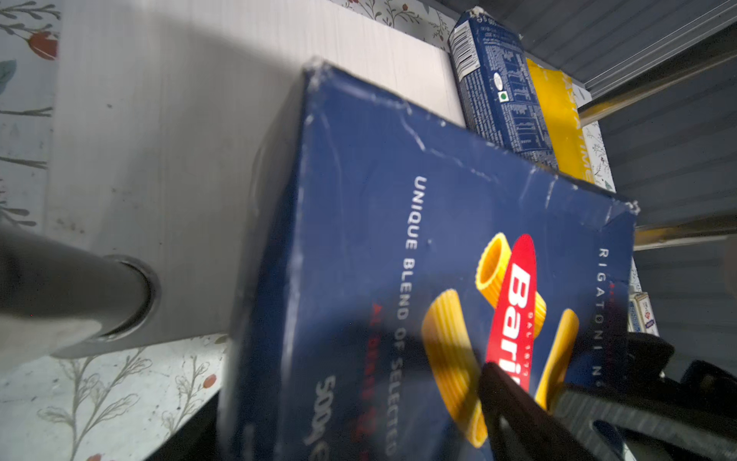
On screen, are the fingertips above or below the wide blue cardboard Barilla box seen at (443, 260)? Below.
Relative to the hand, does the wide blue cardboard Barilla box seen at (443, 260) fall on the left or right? Right.
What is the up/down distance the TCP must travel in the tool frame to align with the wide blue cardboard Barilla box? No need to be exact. 5 centimetres up.
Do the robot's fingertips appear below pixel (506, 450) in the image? No.
